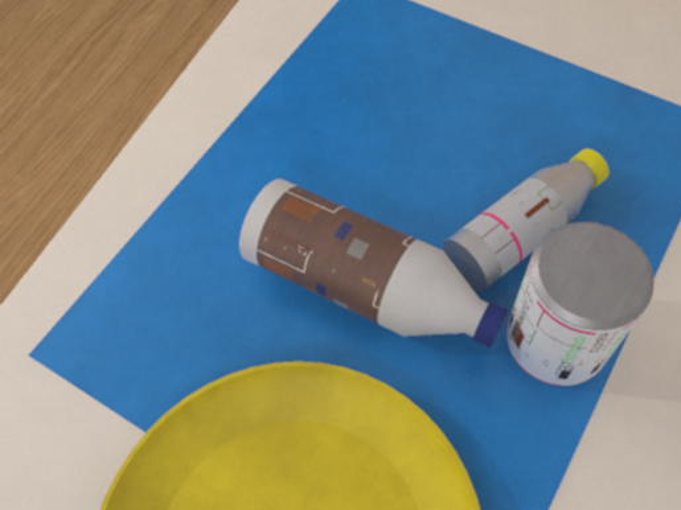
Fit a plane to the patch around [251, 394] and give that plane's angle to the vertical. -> about 59°
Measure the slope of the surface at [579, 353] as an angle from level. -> about 90°
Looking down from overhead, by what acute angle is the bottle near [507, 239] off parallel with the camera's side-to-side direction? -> about 38°
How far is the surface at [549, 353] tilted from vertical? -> about 0°
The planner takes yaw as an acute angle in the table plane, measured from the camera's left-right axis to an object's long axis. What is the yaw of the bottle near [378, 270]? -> about 30°
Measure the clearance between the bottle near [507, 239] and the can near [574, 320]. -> about 0.8 in
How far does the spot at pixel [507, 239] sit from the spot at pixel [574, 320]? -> about 4.5 in
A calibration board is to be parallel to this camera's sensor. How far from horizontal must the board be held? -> about 29°
